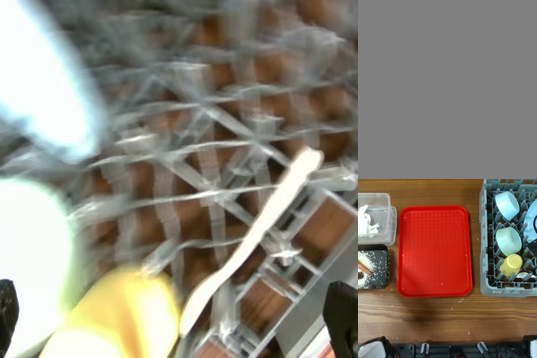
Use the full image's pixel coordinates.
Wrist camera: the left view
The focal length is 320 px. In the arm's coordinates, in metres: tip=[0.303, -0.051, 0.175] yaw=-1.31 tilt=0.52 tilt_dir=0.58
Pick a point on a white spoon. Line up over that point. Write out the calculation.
White spoon: at (254, 239)
Where the gripper would land: (209, 233)
Offset right in the image ≈ 0.035 m
Offset up in the image ≈ -0.003 m
Image right, in the arm's axes = (cos(yaw), sin(yaw)) = (cos(-1.31), sin(-1.31)) = (0.258, -0.966)
Image up, in the arm's axes = (-sin(yaw), cos(yaw)) = (0.966, 0.258)
Move = offset right × image right + offset up × image up = 0.035 × (0.258, -0.966) + (-0.003) × (0.966, 0.258) = (0.006, -0.035) m
Target = tip + move = (0.303, -0.051) + (0.006, -0.035) = (0.309, -0.086) m
Length of the move = √(0.006² + (-0.035)²) = 0.036 m
Already lined up (within 0.02 m)? 0.036 ≥ 0.02, so no
